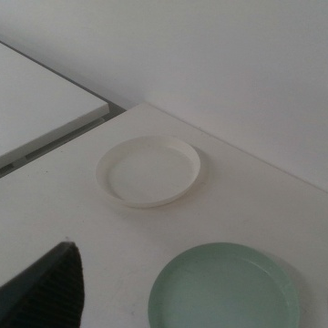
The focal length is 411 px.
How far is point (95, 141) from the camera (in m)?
0.800
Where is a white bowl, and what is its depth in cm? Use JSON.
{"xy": [148, 170], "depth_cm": 72.4}
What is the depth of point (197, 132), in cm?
80.9
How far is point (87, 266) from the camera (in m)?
0.585
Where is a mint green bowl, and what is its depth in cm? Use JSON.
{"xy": [224, 287], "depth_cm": 54.7}
